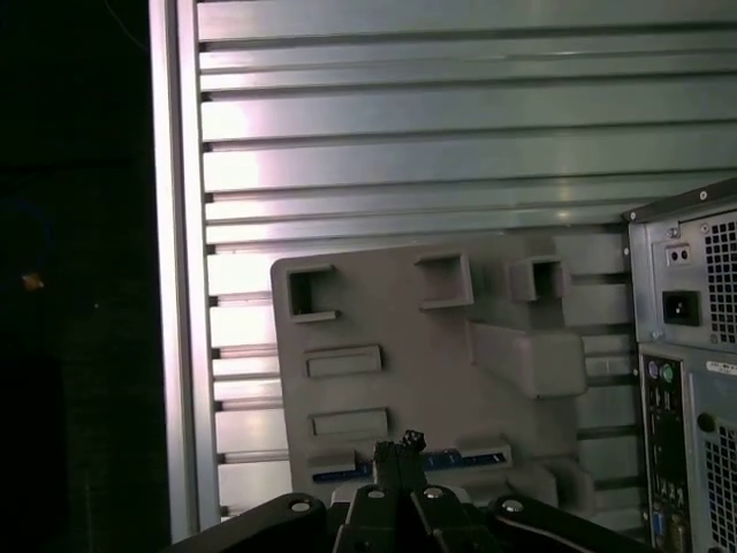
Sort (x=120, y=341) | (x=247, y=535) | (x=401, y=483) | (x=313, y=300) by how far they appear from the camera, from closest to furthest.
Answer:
(x=247, y=535)
(x=401, y=483)
(x=313, y=300)
(x=120, y=341)

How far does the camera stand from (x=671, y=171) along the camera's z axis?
0.360 m

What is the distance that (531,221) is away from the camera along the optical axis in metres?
0.356

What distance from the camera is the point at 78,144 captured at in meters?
1.183

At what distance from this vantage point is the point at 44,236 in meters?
1.171

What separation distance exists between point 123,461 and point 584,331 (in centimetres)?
119.5

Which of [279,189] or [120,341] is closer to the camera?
[279,189]

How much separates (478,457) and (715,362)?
6.26 inches

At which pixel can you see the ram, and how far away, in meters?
[472,457], 0.321 meters

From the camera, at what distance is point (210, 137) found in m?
0.353

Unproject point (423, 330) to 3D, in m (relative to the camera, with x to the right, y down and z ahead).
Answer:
(0.042, 0.036, 0.344)

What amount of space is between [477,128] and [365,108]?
8.9cm

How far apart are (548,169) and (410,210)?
114 mm

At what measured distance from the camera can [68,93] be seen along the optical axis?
1.192 metres

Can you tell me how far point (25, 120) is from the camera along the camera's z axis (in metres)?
1.184

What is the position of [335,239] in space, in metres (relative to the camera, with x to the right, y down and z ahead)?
(-0.024, -0.034, 0.352)

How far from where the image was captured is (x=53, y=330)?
3.817 feet

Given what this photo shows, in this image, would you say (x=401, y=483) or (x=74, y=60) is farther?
(x=74, y=60)
